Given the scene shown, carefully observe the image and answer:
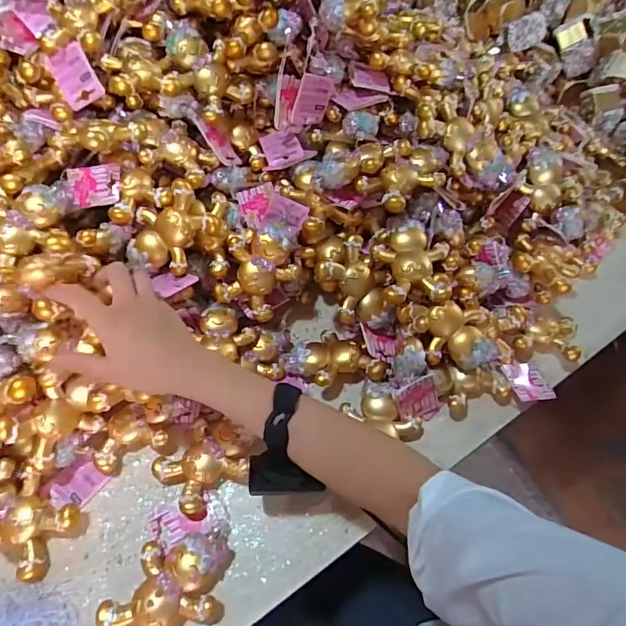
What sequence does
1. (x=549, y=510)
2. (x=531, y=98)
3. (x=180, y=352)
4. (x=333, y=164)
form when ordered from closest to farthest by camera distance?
(x=180, y=352) → (x=333, y=164) → (x=531, y=98) → (x=549, y=510)

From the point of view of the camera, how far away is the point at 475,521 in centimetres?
30.3

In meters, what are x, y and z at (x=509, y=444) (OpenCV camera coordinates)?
(0.522, 0.349, 1.194)

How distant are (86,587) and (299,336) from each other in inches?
13.13

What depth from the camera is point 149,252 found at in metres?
0.499

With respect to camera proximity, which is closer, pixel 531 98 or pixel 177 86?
pixel 177 86

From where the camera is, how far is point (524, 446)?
3.752 feet

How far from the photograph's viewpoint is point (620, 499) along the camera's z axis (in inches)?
34.76

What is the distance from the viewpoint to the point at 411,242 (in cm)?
52.4

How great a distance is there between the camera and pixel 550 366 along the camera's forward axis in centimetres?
54.9

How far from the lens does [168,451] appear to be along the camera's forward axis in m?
0.491

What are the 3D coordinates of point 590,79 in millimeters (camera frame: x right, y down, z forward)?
(491, -415, 798)

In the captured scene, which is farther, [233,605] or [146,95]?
[146,95]

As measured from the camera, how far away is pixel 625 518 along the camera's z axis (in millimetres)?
888

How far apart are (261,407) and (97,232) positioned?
0.265 metres

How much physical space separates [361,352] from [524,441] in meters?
0.837

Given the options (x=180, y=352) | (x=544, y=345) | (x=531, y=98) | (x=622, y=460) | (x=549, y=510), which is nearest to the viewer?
(x=180, y=352)

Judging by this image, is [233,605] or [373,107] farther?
[373,107]

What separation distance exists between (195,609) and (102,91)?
1.822ft

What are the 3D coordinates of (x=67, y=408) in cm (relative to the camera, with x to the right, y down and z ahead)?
(-24.0, 9.4, 44.0)

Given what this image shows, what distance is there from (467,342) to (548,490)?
83.7 centimetres

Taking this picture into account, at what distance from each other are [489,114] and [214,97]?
351mm

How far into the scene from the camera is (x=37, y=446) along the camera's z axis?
435mm
